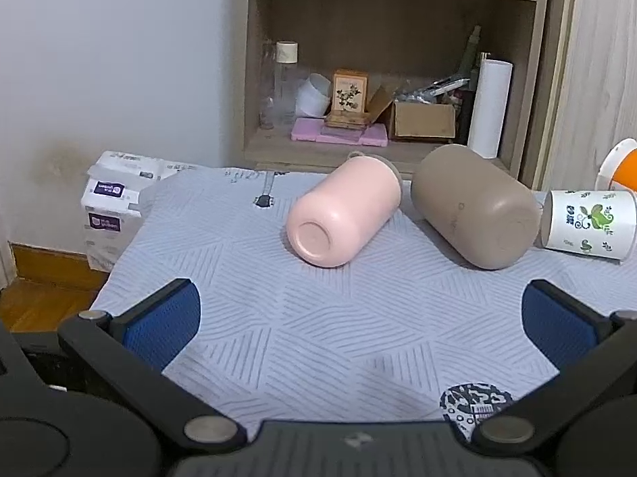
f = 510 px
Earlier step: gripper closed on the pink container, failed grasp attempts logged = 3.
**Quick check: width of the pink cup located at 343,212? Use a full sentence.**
The span of the pink cup located at 343,212 from edge to edge is 6.0 centimeters.

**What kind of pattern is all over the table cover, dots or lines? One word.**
Lines

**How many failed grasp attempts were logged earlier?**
3 failed attempts

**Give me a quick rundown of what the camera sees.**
A gripper with blue pads faces a table with a light patterned cover, where a pink container, a taupe container and paper cups lie on their sides, with a cluttered wooden shelf behind.

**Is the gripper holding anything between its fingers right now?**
No, there's nothing between the fingers.

